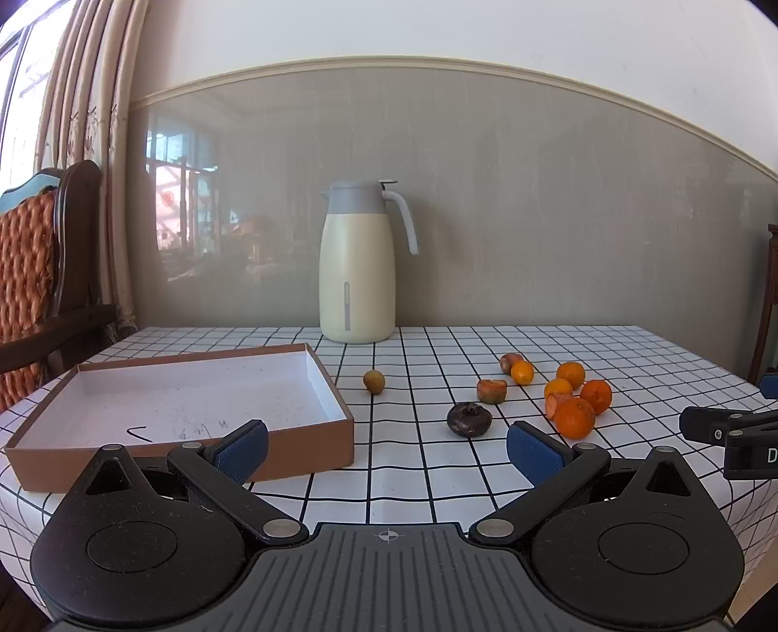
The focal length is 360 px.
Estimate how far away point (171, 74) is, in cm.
59.8
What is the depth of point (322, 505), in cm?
24.8
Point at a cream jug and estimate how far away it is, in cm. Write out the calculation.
Position in the image: (358, 265)
Edges: (366, 343), (371, 182)
Apparent size = √((371 − 366)² + (343 − 182)²) = 161 px
Real size ≈ 27.2 cm
Depth = focal length × real size ÷ apparent size = 360 × 27.2 ÷ 161 = 60.8 cm
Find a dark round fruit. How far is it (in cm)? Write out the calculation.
Position in the image: (468, 419)
Edges: (448, 411), (489, 428)
Apparent size = √((489 − 448)² + (428 − 411)²) = 44 px
Real size ≈ 4.4 cm
Depth = focal length × real size ÷ apparent size = 360 × 4.4 ÷ 44 = 36.0 cm
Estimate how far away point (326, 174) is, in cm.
67.4
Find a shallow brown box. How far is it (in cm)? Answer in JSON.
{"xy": [302, 452], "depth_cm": 27.5}
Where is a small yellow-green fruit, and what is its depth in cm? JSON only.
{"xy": [373, 382], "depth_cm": 42.9}
